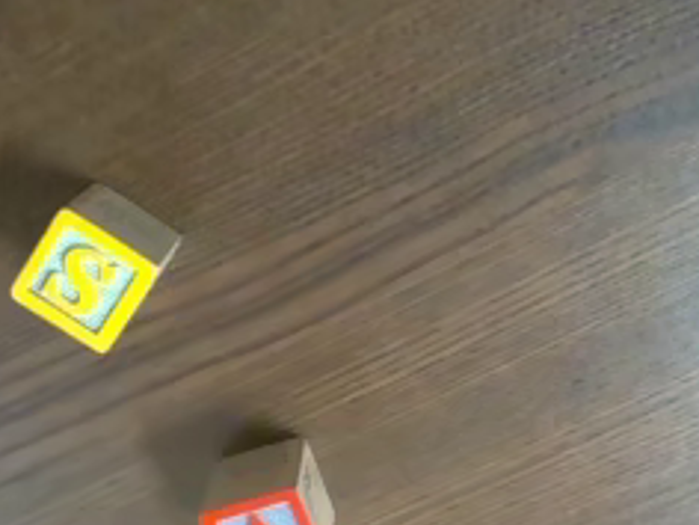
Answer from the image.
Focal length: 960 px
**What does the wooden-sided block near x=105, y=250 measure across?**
31 millimeters

